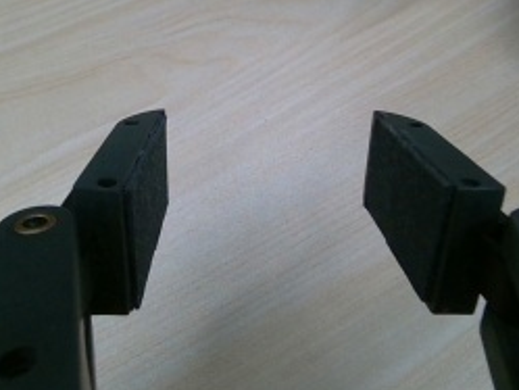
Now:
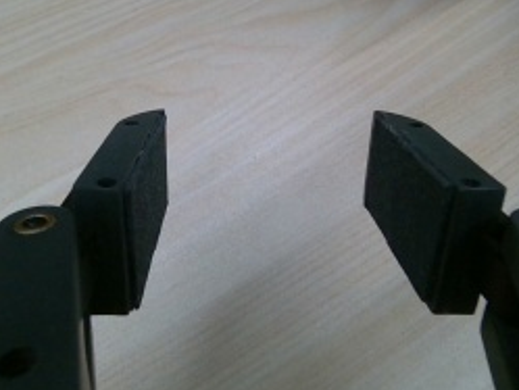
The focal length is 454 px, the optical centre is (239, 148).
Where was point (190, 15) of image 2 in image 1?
out of view
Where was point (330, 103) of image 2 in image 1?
[337, 73]
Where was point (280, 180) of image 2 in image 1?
[288, 141]
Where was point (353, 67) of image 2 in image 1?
[360, 42]
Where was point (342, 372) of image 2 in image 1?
[340, 309]
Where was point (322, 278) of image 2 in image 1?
[324, 228]
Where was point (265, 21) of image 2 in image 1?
out of view
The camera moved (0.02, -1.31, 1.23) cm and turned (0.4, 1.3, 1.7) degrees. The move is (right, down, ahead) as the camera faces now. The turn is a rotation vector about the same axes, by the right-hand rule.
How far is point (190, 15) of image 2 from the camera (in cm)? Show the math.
Same point in image 1: out of view, so can't triangulate
Estimated depth ≈ 20.2 cm
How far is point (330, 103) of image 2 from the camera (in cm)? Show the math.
Same point in image 1: (337, 73)
Lens distortion: small
Corrected for the turn = (337, 73) rotated by (-0.4, -1.3, -1.7) degrees = (324, 74)
Disparity in y = 74 − 103 = -29 px
Pixels from centre = 74 − 148 = -74 px
Depth = (focal length × move down − pixels from centre × move ahead) / disparity = (454 × (-1.31) − (-74) × 1.23) / (-29) = (-594.74 − (-91.02)) / (-29) = -503.72 / (-29) = 17.4 cm
